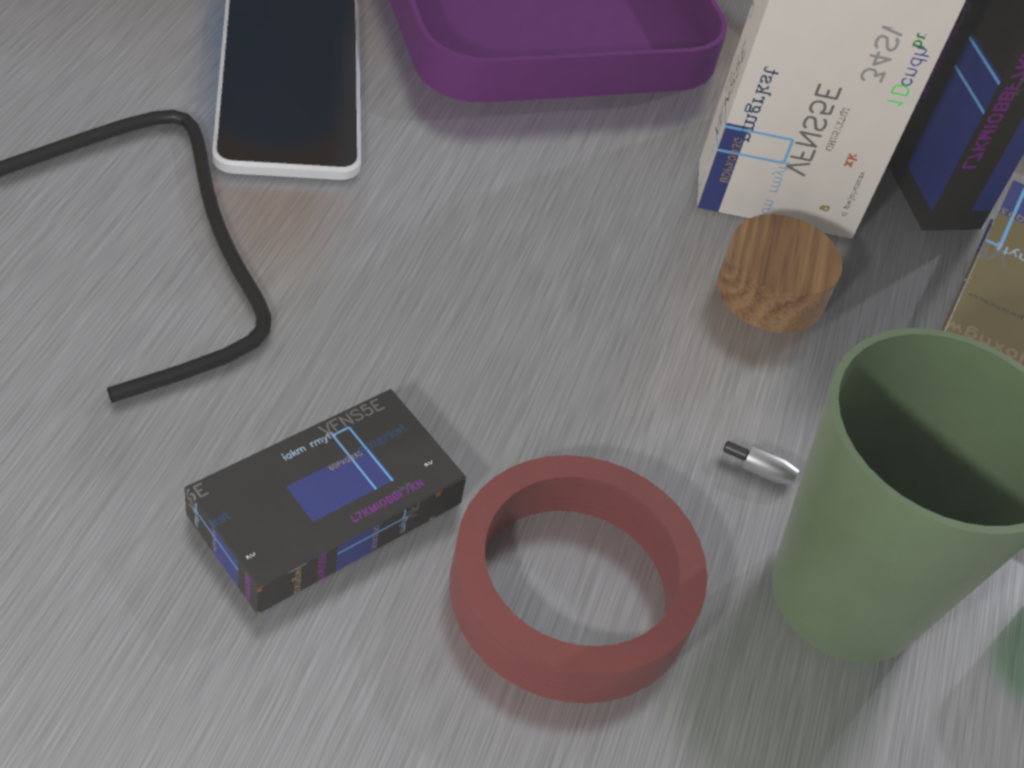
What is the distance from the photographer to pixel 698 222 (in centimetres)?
68.4

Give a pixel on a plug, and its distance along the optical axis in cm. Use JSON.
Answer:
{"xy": [763, 463], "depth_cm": 57.5}

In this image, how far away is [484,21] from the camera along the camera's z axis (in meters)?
0.763

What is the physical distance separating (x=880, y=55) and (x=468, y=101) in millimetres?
220

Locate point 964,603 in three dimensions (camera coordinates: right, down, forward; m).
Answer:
(0.188, 0.091, 0.556)

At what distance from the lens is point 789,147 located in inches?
25.77

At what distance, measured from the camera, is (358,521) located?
0.513m

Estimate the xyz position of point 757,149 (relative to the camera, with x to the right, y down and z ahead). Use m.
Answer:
(0.121, -0.115, 0.658)

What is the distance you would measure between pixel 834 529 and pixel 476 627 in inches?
5.32

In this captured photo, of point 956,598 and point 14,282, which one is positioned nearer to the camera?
point 956,598

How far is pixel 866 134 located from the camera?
2.110ft

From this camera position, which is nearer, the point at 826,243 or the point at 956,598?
the point at 956,598

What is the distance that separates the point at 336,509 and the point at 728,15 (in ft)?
1.466

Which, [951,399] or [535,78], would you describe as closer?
[951,399]

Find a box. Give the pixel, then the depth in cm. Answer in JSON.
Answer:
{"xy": [323, 498], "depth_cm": 51.7}

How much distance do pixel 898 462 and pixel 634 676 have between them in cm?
14.0

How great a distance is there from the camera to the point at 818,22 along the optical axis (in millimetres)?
601

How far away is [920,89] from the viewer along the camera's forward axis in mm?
621

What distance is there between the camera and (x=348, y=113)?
68.5cm
